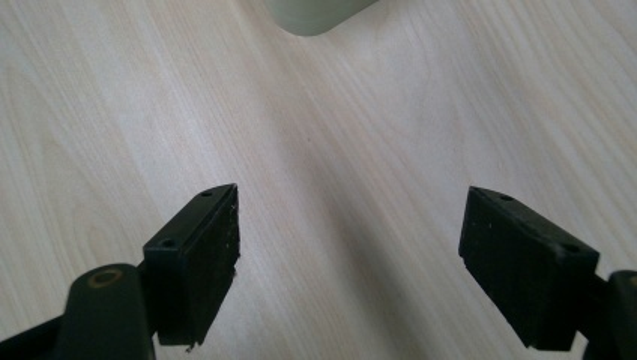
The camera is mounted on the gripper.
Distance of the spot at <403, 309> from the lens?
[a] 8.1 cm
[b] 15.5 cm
b
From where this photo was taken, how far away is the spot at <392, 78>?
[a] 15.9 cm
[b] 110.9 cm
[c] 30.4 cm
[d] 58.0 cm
a
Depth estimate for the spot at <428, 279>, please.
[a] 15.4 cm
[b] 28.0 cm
a
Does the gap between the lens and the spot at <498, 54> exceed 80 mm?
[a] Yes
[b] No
a
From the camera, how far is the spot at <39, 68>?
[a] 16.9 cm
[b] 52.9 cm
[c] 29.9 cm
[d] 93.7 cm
a
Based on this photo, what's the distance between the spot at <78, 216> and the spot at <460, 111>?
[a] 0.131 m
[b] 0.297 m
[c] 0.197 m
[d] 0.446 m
c
